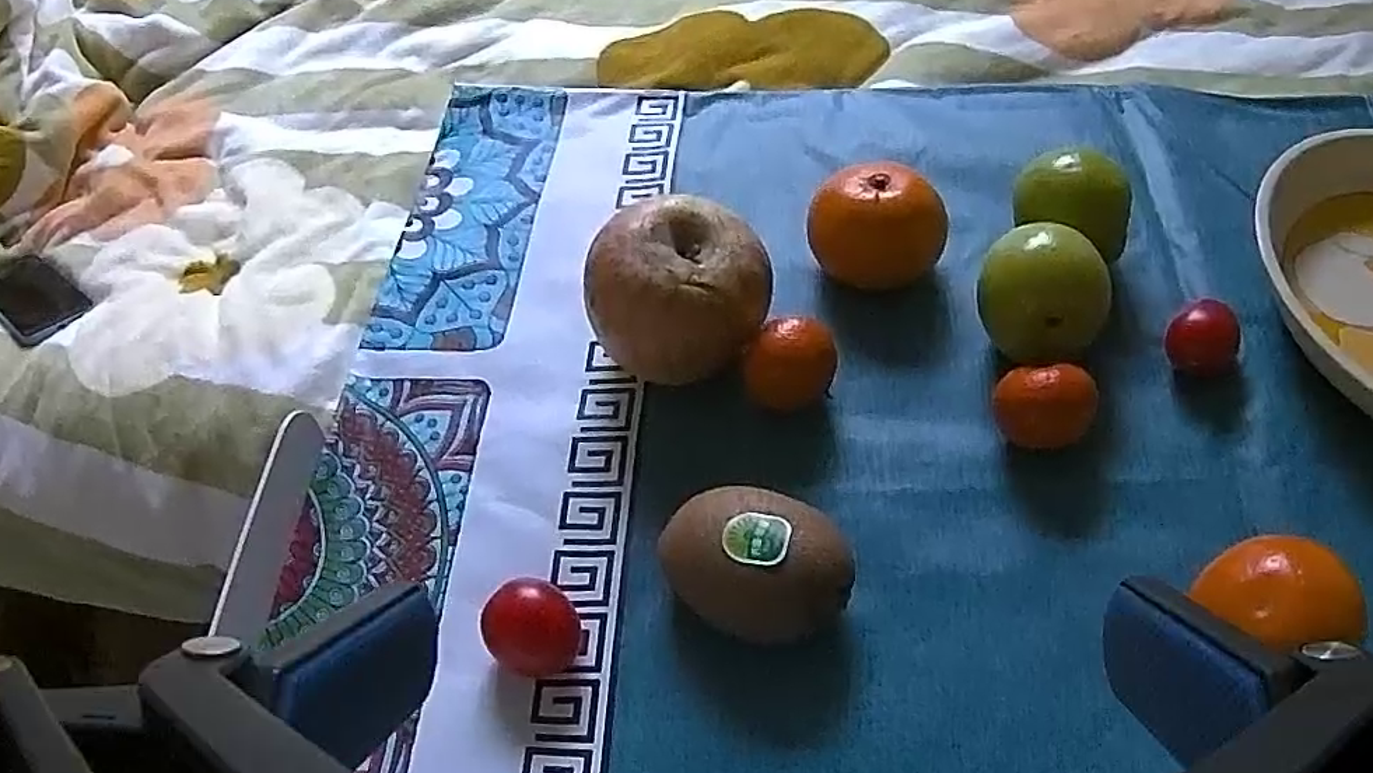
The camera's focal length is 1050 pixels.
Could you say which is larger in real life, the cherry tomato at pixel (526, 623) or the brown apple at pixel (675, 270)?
the brown apple

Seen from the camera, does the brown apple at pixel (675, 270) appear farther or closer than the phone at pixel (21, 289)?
closer

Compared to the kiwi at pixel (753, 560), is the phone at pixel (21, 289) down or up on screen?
up

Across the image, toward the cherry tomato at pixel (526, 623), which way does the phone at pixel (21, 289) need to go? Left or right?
right

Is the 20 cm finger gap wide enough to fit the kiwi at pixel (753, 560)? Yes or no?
yes

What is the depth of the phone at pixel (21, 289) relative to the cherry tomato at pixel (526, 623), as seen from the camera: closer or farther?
farther

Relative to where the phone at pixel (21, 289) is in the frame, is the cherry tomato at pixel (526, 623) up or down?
down

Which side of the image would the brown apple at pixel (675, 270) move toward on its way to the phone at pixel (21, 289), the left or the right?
left

